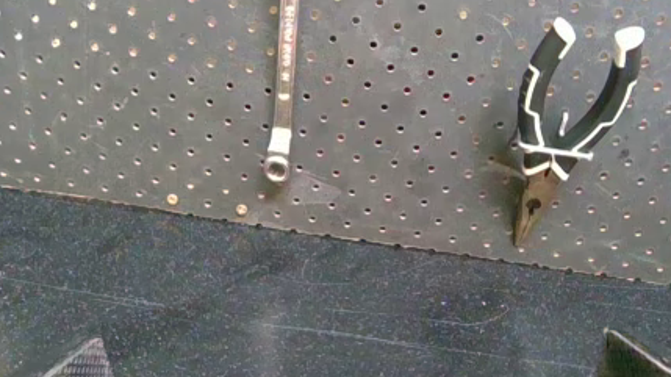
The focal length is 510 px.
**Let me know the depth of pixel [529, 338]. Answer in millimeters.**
313 mm

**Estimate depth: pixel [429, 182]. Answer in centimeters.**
35.5 cm

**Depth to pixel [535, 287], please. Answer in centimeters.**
35.5 cm

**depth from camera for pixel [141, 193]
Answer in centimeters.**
37.8 cm

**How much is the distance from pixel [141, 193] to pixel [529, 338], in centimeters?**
28.6 cm

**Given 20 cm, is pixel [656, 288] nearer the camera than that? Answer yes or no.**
no

